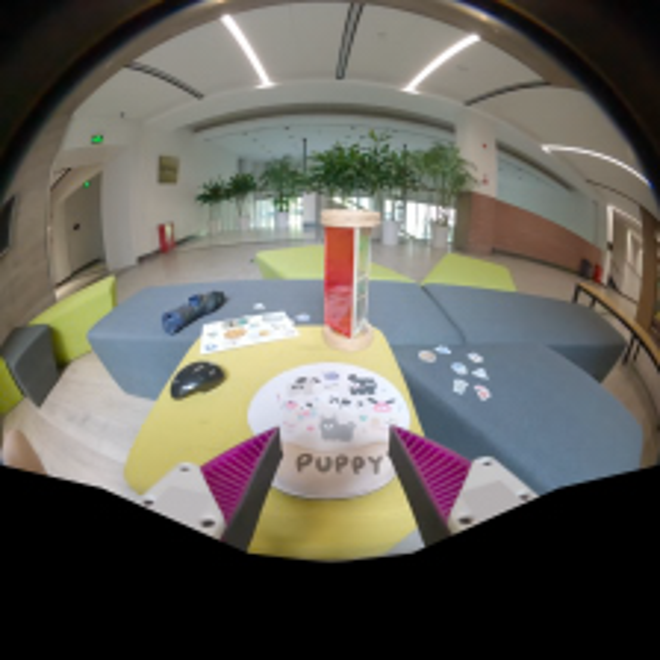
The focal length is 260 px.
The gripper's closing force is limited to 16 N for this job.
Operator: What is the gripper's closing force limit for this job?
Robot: 16 N
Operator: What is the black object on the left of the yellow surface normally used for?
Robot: It is a computer mouse, used to move the pointer and click on things on a screen.
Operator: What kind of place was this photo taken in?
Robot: An indoor lobby or lounge area
Operator: Which has the lower depth value, the spot at (369, 337) or the dark computer mouse @ (198, 381)?
Robot: the dark computer mouse @ (198, 381)
Operator: What's the z-distance of the spot at (331, 160) from the camera?
Robot: 127.0 inches
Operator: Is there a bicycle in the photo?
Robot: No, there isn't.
